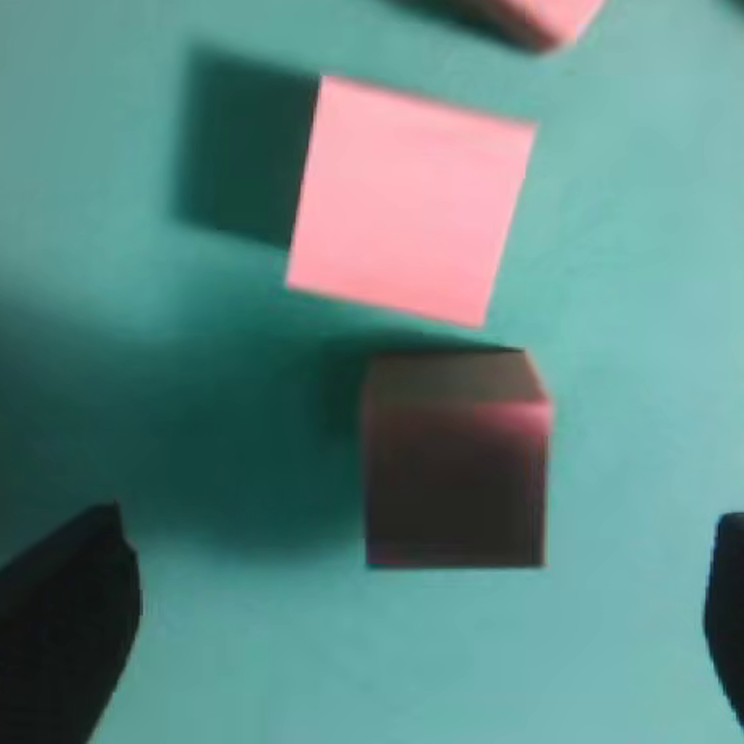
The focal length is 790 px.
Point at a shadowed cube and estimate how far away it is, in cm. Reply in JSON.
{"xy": [455, 463], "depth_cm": 12.3}
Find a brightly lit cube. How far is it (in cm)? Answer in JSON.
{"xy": [408, 200], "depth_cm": 11.0}
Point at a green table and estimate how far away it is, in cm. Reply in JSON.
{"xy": [151, 294], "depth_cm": 14.4}
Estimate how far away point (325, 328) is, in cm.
14.6
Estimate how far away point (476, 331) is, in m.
0.15
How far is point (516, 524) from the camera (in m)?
0.13
